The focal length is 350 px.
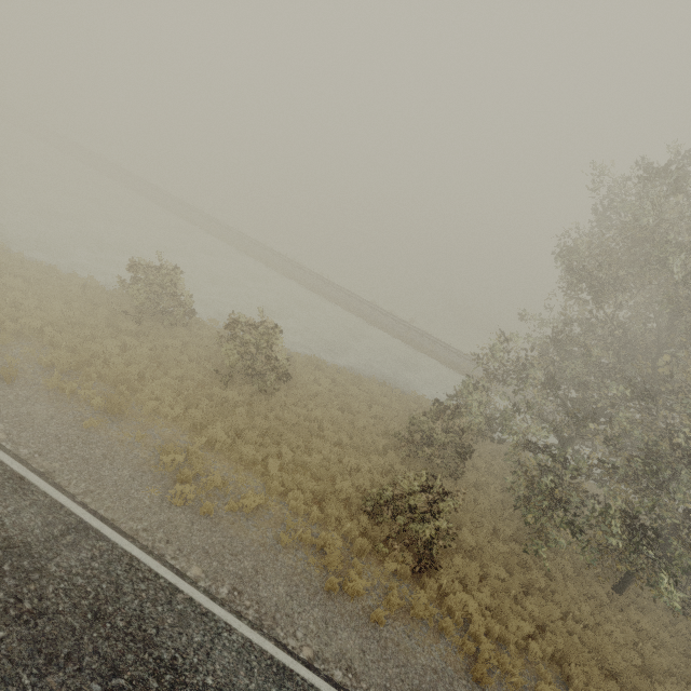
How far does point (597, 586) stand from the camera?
42.5 feet

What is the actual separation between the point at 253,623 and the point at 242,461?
15.7ft

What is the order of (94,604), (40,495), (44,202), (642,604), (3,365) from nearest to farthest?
1. (94,604)
2. (40,495)
3. (3,365)
4. (642,604)
5. (44,202)

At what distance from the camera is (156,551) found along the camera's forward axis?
306 inches

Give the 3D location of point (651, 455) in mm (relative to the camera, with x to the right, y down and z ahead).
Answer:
(9109, 3261, 10281)

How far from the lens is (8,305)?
41.0ft

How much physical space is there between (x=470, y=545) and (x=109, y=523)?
11.4 meters

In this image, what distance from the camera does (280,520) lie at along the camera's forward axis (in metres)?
9.88

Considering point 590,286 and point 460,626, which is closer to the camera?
point 460,626

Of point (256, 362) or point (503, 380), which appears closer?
point (256, 362)

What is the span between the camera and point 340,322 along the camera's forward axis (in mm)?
30406

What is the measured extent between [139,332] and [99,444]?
665 centimetres

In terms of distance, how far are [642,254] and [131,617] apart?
17449mm

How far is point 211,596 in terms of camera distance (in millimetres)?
7398

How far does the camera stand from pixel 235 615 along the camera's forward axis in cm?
726

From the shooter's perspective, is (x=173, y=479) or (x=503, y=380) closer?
(x=173, y=479)

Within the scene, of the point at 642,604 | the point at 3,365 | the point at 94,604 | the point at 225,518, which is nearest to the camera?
the point at 94,604

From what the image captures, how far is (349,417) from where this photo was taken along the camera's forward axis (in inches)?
628

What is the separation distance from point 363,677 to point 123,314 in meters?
15.7

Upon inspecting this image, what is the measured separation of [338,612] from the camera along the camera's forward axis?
27.4 feet
